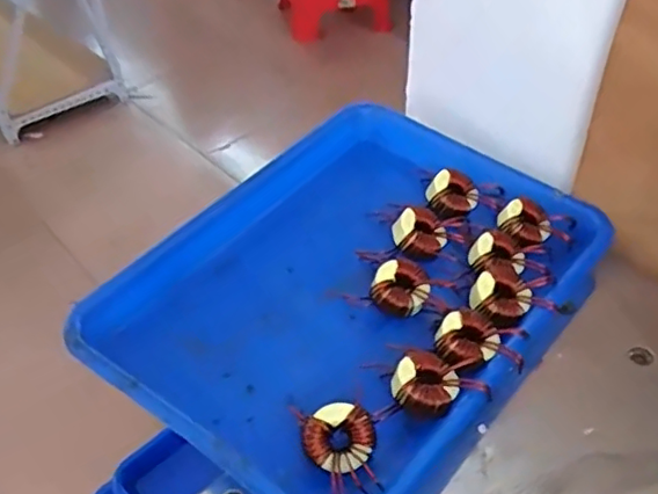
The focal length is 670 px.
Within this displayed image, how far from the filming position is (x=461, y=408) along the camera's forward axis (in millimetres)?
383

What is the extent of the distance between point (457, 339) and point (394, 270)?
7.7 centimetres

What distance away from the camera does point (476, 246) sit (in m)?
0.493

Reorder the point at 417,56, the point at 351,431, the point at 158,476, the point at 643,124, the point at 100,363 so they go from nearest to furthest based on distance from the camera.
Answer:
the point at 351,431, the point at 100,363, the point at 643,124, the point at 417,56, the point at 158,476

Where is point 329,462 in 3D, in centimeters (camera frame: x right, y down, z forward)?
(0.0, 12.2, 36.8)

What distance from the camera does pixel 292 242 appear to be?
1.726 ft

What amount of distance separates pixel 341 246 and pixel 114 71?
2216mm

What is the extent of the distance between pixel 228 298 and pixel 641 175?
12.42 inches

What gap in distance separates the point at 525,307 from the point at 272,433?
19.1 centimetres

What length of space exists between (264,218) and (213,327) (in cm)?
10.5

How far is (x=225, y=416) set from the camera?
0.419m

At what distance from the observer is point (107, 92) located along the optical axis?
255.7cm

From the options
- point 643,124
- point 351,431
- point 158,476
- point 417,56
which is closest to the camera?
point 351,431

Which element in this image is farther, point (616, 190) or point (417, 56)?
point (417, 56)

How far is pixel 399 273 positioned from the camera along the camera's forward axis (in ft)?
1.560

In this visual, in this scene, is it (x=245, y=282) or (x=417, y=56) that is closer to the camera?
(x=245, y=282)

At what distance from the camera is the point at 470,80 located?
2.309ft

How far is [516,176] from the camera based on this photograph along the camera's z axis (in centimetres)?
58.2

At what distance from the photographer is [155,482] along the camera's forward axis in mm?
761

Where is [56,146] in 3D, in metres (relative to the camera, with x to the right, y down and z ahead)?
(-1.004, -0.358, 2.549)

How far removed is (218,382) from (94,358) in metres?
0.081

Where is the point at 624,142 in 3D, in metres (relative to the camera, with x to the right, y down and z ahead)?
(0.213, -0.074, 0.489)

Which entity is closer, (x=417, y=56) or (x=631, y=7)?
(x=631, y=7)
